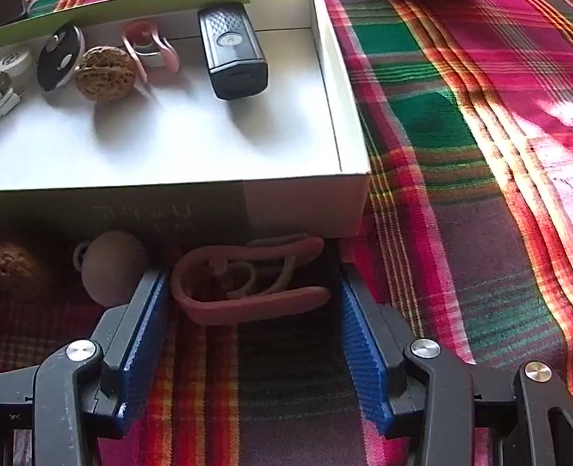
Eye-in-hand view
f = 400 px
The spot at <539, 164> appears at a camera distance of 15.9 centimeters.
The distance of the plaid bench at <510, 141> from the pink clip at <252, 279> is about 13.9 centimeters.
Between the pink clip at <252, 279> and the plaid bench at <510, 141>, the object deeper in the scene is the plaid bench.
